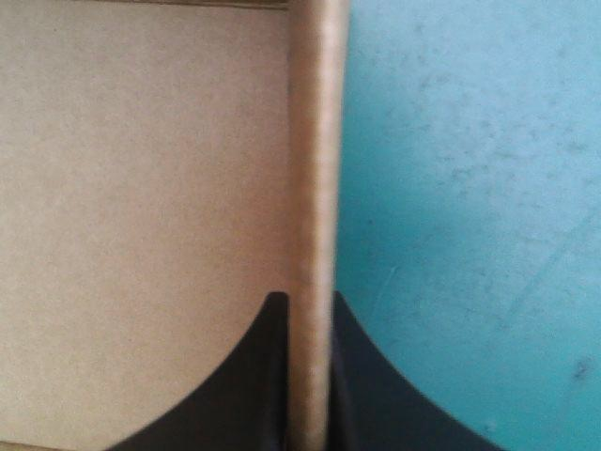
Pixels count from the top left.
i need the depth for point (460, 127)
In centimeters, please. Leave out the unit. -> 14.7
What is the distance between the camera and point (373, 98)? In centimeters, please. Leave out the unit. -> 14.9
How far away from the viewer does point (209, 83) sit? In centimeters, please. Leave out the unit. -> 14.5
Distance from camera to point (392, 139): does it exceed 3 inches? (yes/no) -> yes
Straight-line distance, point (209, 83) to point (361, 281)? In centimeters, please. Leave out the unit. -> 8.3
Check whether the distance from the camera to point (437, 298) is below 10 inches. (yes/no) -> yes
